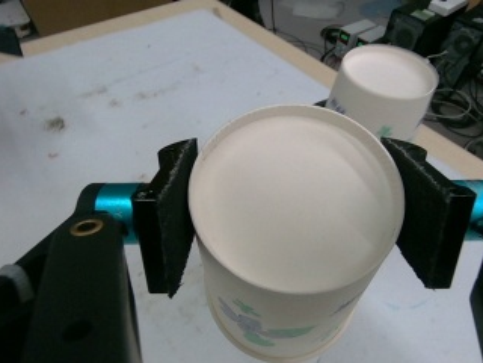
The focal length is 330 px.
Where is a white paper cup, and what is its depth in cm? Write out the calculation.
Pixel: (385, 83)
Opposite edges: (338, 70), (426, 106)
Apparent span = √((426 - 338)² + (106 - 70)²) = 95 px
Physical span ≈ 5.2 cm
Depth = focal length · physical span / apparent span = 330 · 5.2 / 95 = 18.1 cm
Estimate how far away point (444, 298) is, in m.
0.295
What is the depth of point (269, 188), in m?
0.093
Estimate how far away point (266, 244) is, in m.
0.085
